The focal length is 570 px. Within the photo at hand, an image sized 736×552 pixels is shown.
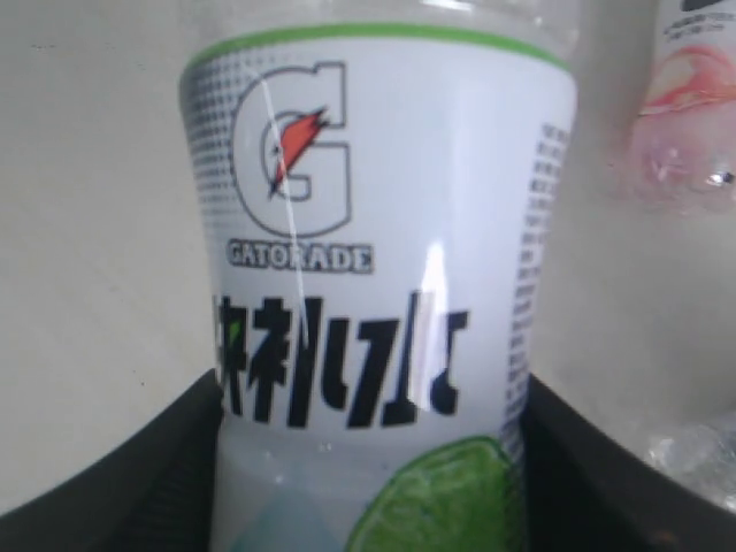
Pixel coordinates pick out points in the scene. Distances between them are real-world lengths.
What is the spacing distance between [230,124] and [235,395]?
0.042 metres

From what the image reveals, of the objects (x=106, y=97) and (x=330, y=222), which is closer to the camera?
(x=330, y=222)

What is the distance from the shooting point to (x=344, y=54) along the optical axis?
0.261 feet

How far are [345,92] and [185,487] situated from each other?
0.064m

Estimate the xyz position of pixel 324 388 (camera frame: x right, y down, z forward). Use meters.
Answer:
(-0.006, 0.020, 0.084)

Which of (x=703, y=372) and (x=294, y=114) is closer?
(x=294, y=114)

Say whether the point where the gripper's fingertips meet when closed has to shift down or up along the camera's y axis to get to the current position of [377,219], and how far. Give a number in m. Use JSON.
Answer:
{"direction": "up", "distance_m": 0.037}

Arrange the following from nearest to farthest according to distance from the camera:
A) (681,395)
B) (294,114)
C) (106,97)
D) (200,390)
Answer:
1. (294,114)
2. (200,390)
3. (681,395)
4. (106,97)

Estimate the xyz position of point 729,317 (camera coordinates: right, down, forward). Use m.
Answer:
(0.214, 0.038, 0.338)

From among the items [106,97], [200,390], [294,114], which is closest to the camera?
[294,114]

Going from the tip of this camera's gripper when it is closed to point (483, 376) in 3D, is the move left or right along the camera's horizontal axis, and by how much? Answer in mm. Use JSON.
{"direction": "right", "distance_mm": 19}

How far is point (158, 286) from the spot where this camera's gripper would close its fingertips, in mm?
276

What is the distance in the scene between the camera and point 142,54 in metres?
0.408

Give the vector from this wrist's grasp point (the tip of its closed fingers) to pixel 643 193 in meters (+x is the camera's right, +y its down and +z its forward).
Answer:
(0.161, -0.067, 0.211)

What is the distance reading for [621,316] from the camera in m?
0.341

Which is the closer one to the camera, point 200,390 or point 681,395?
point 200,390

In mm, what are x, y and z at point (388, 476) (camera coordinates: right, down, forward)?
(3, 33, 84)

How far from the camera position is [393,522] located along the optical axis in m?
0.084

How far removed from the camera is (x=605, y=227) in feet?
1.169

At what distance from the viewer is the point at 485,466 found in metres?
0.089

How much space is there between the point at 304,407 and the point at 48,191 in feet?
1.210

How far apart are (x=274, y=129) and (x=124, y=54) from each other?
0.385m

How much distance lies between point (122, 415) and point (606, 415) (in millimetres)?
284

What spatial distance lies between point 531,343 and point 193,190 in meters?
0.238

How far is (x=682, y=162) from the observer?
306mm

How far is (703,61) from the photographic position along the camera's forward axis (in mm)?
318

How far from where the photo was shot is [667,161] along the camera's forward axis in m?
0.310
